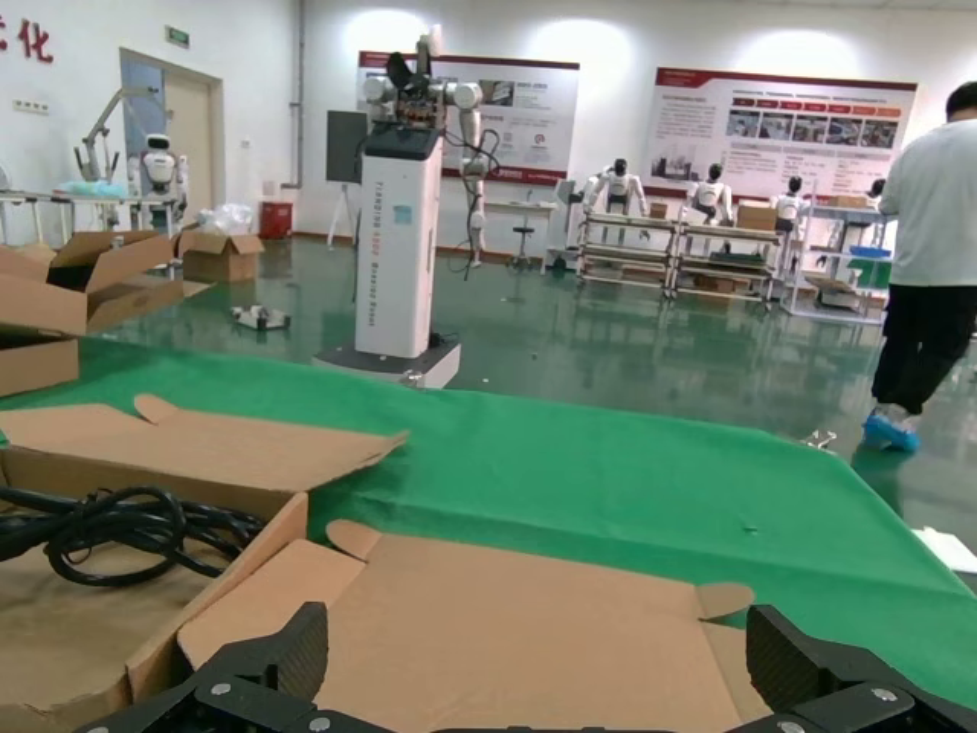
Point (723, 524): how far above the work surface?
Its height is 0.0 centimetres.
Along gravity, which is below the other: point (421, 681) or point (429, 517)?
It's point (429, 517).
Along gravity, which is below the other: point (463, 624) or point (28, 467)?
Point (463, 624) is lower.
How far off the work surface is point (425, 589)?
Its height is 1.6 centimetres.
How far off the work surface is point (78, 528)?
Its height is 5.5 centimetres.
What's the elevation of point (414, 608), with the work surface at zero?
Its height is 2.0 centimetres.
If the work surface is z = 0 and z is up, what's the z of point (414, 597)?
Its height is 1.8 centimetres.
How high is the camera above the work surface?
The camera is at 28.3 centimetres.
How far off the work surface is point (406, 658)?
It's 3.2 centimetres up.
